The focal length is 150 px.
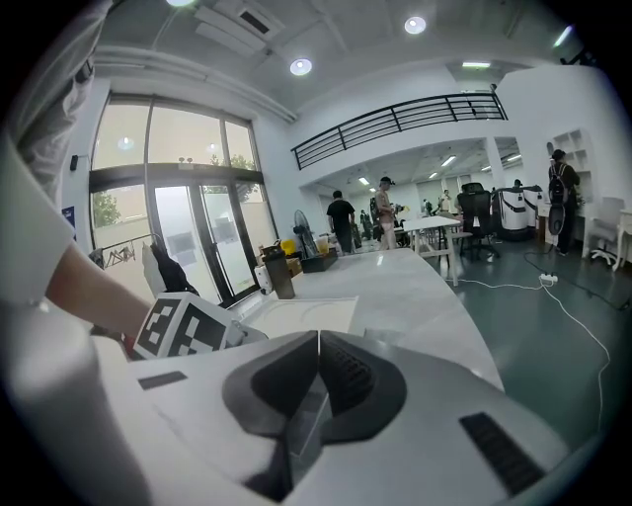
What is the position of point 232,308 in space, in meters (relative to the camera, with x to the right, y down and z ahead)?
(-1.642, 0.988, 2.500)

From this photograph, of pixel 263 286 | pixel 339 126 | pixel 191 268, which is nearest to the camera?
pixel 191 268

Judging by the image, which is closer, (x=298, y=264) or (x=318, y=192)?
(x=298, y=264)

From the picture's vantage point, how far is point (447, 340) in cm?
19.9

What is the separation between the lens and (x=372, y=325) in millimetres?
311

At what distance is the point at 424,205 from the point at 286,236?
7133 mm

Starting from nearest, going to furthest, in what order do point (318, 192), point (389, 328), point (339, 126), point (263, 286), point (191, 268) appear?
point (389, 328) → point (191, 268) → point (263, 286) → point (339, 126) → point (318, 192)

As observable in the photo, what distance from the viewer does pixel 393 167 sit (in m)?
4.395

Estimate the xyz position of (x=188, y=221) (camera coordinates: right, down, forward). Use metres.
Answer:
(-2.233, -0.590, 2.016)

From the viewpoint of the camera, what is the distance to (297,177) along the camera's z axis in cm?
437.2

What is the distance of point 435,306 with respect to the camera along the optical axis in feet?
0.974

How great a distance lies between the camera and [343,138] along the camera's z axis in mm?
3507

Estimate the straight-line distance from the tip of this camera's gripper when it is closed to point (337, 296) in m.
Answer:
0.399

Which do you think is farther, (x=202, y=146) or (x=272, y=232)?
(x=272, y=232)

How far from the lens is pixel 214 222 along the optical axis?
2437 mm

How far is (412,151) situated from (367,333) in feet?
15.090

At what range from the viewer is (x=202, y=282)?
2181 mm

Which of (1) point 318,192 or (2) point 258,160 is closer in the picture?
(2) point 258,160

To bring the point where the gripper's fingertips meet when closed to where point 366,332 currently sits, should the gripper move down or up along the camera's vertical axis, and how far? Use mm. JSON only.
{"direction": "down", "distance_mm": 111}

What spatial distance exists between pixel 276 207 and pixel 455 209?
27.872ft

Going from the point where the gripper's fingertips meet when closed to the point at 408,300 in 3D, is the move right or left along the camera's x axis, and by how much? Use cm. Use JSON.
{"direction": "right", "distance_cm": 24.6}

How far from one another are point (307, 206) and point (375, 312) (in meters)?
4.779

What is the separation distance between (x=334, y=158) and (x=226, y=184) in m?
2.867

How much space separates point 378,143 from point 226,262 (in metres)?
4.470

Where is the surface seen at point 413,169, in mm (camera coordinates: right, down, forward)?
(3594, -3342, 4684)

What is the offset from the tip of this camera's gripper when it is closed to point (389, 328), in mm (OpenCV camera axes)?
(157, 102, 179)

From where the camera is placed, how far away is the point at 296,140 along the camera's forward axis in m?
4.112
